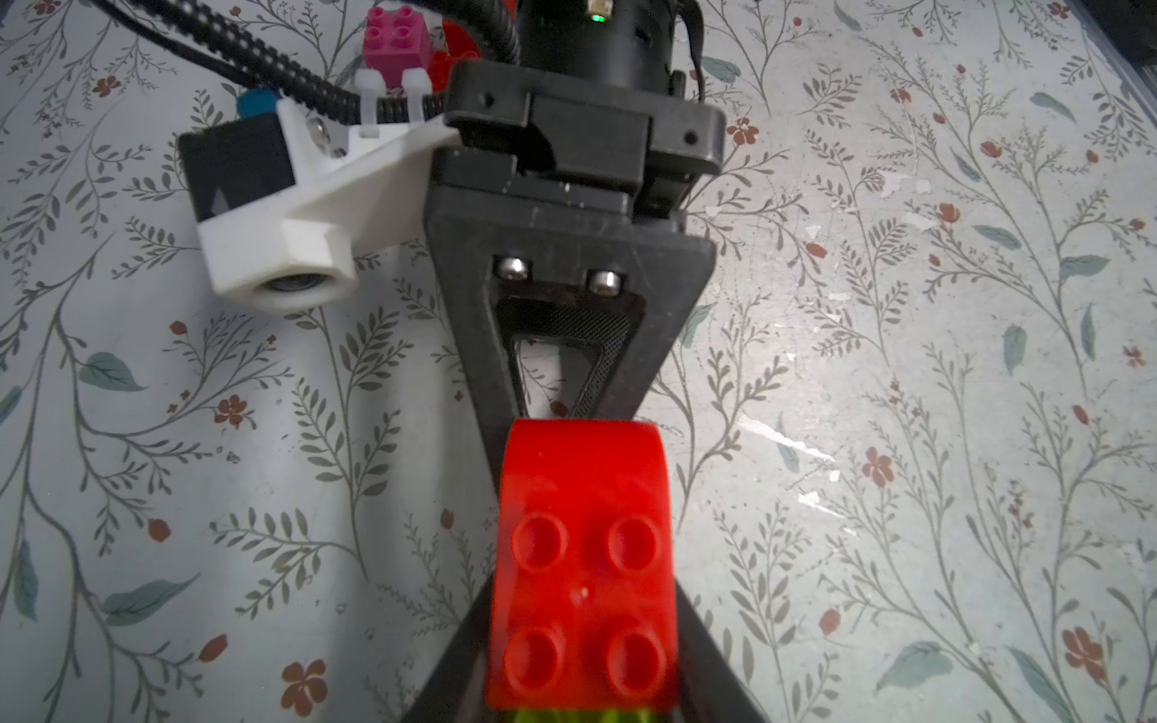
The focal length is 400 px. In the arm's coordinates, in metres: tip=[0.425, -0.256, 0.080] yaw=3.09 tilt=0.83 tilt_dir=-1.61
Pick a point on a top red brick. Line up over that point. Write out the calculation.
Top red brick: at (582, 564)
Going straight down, the gripper lands at: (578, 588)
Gap right in the picture ≈ 0.002 m
Gap up in the picture ≈ 0.007 m
Picture right, in the arm's axes = (cos(yaw), sin(yaw)) = (cos(3.09), sin(3.09)) = (-0.999, 0.052)
Picture up, in the arm's axes = (-sin(yaw), cos(yaw)) = (-0.052, -0.999)
Move = gap right × picture right + gap up × picture up = 0.002 × (-0.999, 0.052) + 0.007 × (-0.052, -0.999) = (-0.002, -0.007) m
Target = tip + move = (0.425, -0.256) + (-0.002, -0.007) = (0.423, -0.263) m
Length of the move = √((-0.002)² + (-0.007)²) = 0.007 m
Lined up already (within 0.02 m)? 0.007 < 0.02, so yes
